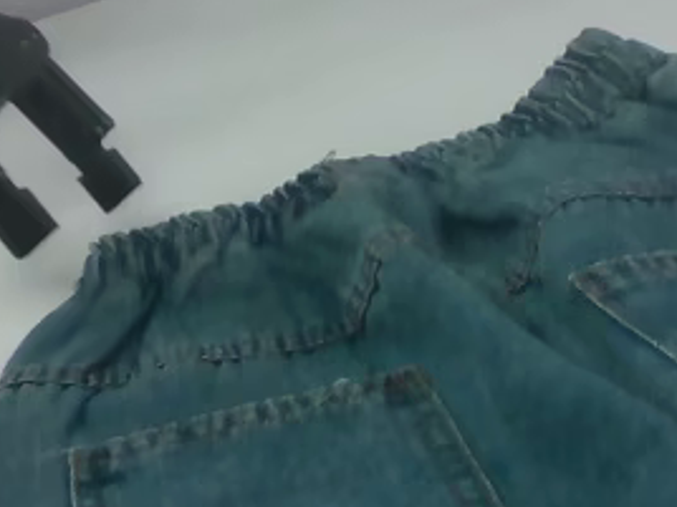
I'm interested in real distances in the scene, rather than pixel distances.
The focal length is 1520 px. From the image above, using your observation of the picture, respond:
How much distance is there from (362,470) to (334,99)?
29.0cm

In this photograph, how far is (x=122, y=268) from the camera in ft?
1.832

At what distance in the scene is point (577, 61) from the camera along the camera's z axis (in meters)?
0.623

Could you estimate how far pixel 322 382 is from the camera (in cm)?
49.6

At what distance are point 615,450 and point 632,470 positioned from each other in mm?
11

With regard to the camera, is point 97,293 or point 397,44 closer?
point 97,293

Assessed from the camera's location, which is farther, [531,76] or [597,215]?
[531,76]

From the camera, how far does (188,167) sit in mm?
676

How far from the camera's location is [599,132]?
589mm

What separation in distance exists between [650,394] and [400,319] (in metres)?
0.093

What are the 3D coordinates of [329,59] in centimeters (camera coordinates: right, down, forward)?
(-0.4, -9.5, 75.4)

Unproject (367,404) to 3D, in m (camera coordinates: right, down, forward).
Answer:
(0.009, 0.048, 0.480)

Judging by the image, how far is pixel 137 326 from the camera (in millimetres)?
541

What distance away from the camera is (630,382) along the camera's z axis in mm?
460

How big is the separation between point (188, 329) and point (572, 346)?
137 millimetres

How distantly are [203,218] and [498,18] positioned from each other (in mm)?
245

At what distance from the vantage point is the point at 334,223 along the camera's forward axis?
553 mm

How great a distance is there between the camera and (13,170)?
713 mm

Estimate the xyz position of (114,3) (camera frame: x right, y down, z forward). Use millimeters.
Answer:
(-130, -145, 895)

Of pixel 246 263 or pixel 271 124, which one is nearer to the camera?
pixel 246 263

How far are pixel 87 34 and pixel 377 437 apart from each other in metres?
0.460
